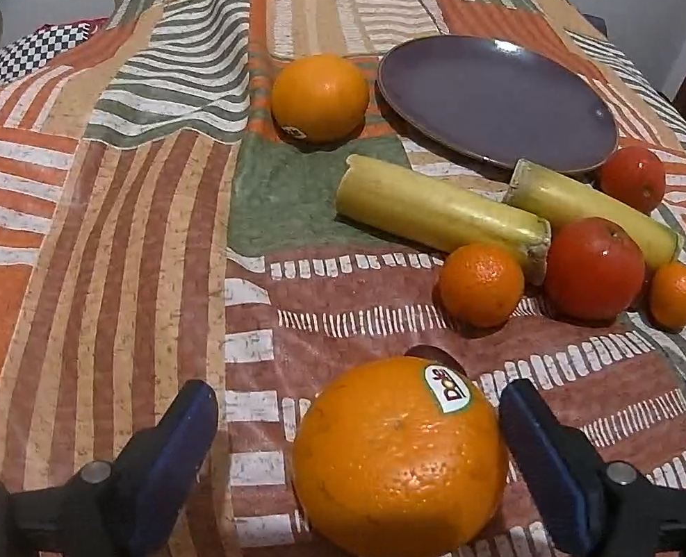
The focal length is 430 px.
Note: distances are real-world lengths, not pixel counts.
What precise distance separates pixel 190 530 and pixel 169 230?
0.438 feet

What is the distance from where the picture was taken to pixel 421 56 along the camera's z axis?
0.319 meters

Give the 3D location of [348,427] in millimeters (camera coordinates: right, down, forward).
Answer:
(1, 38, 103)

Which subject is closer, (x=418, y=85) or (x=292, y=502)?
(x=292, y=502)

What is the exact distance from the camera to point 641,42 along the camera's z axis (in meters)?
1.434

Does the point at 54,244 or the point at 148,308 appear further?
the point at 54,244

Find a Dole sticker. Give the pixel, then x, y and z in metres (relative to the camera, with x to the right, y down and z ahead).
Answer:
(448, 389), at (0.028, 0.029, 0.107)

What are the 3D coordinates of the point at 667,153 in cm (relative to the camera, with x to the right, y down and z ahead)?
(29.4, -11.3, 29.4)

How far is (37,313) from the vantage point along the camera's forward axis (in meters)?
0.180

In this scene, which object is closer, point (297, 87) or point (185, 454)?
point (185, 454)

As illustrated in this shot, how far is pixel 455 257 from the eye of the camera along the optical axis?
6.94 inches

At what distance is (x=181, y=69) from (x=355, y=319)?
0.277 m

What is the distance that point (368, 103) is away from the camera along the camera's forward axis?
0.869 ft

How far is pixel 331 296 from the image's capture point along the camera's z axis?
0.188 meters

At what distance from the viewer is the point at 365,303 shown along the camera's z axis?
18.7 centimetres

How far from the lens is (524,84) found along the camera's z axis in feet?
1.049

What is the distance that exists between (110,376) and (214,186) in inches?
4.68

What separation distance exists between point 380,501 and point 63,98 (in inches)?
12.46
